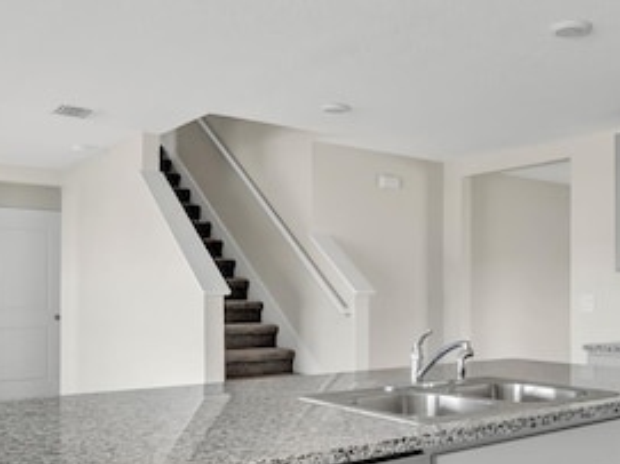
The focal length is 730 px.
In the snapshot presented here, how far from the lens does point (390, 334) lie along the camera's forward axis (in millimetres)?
5918

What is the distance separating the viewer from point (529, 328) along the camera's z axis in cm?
672

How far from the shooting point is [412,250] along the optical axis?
241 inches

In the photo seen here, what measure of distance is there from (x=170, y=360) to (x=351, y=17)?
2691mm

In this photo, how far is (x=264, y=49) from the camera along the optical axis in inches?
137

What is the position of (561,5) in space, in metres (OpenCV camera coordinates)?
(0.98, -0.87, 2.84)

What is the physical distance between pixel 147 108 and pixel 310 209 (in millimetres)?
1498

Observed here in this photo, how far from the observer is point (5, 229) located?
23.8 feet

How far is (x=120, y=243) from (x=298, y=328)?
1479 millimetres

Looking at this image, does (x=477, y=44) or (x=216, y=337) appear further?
(x=216, y=337)

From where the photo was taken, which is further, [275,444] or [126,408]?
[126,408]

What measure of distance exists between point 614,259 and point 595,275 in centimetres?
22

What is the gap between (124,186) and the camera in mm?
5643

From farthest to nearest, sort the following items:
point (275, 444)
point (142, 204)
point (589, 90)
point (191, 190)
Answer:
point (191, 190) > point (142, 204) > point (589, 90) > point (275, 444)

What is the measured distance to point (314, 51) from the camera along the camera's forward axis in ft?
11.5

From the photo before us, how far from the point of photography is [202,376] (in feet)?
14.6

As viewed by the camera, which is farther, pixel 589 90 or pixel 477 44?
pixel 589 90

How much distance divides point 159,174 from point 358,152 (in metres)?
1.53

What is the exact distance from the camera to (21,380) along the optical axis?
7202mm

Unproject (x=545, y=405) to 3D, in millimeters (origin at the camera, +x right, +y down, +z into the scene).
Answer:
(623, 458, 1847)

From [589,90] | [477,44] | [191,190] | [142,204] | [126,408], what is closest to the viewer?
[126,408]

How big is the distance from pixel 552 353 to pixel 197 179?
3.94 meters

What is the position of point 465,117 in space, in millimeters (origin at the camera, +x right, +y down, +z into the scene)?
(1002, -722, 4672)
